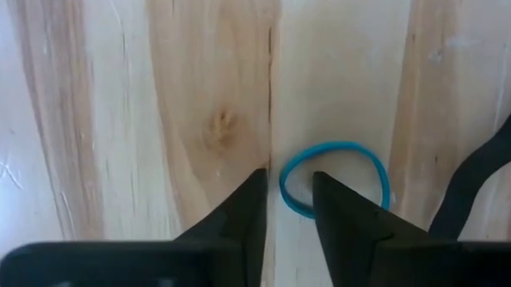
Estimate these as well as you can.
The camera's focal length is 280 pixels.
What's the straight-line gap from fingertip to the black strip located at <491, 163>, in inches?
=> 2.6 inches
